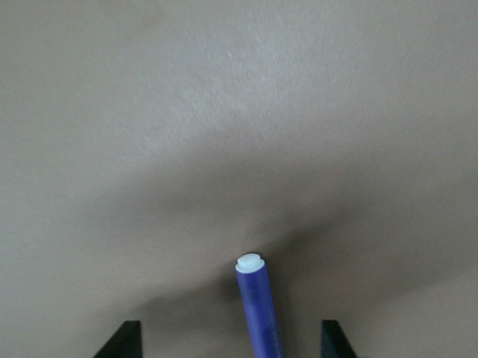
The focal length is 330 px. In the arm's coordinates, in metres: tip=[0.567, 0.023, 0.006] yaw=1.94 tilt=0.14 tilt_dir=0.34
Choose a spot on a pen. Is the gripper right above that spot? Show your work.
Pen: at (263, 338)
Spot straight below the gripper: (233, 315)
Gap right in the image ≈ 0.015 m
Gap up in the image ≈ -0.007 m
Image right, in the arm's axes = (cos(yaw), sin(yaw)) = (cos(1.94), sin(1.94)) = (-0.361, 0.933)
Image up, in the arm's axes = (-sin(yaw), cos(yaw)) = (-0.933, -0.361)
Move = gap right × image right + gap up × image up = 0.015 × (-0.361, 0.933) + (-0.007) × (-0.933, -0.361) = (0.001, 0.017) m
New position = tip + move = (0.567, 0.023) + (0.001, 0.017) = (0.568, 0.040) m
Distance to move = √(0.001² + 0.017²) = 0.017 m
Lined up (within 0.02 m)? 0.017 < 0.02, so yes
